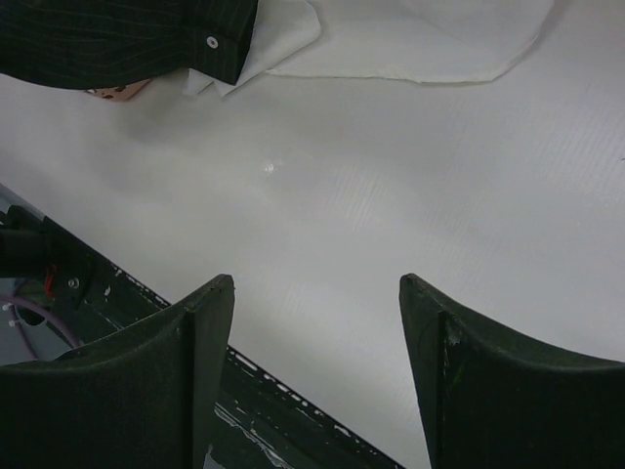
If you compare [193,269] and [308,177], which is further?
[193,269]

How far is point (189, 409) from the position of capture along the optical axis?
0.323 ft

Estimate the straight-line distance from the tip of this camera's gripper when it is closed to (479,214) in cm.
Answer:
21.6

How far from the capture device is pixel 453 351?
8.9 centimetres

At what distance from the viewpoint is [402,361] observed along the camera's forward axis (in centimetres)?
33.5

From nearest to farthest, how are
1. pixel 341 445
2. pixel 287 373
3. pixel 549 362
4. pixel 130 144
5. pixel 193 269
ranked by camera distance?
pixel 549 362
pixel 341 445
pixel 287 373
pixel 193 269
pixel 130 144

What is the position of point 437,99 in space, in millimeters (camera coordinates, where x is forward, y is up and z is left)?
(334, 123, -103)

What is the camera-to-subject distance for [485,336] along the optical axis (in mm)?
85

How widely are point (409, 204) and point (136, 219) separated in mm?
332

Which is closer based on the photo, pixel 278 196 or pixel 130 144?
pixel 278 196

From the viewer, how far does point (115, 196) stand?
19.14 inches

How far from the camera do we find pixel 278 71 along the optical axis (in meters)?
0.396

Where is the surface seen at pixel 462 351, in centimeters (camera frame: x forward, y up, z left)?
(8.4, -2.5, -3.2)

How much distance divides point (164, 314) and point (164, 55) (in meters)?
0.366

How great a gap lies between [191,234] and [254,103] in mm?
161

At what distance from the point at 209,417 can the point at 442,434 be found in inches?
2.70

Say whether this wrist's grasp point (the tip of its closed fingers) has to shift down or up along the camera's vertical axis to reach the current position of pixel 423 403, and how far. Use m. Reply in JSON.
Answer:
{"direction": "down", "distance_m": 0.034}

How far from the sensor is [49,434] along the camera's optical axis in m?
0.053

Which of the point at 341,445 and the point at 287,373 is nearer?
the point at 341,445

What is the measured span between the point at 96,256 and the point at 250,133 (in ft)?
0.877

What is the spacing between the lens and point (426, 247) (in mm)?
331

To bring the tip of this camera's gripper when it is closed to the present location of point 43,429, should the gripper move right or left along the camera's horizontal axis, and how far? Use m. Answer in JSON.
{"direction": "left", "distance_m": 0.036}

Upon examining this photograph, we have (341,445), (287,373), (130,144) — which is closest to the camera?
(341,445)

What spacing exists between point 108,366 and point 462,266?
299 mm

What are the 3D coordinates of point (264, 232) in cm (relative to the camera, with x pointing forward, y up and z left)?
(39.7, 0.8, 5.7)

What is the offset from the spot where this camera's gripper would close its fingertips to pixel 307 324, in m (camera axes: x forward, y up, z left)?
(0.223, -0.067, 0.010)

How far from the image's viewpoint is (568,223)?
29.0 cm
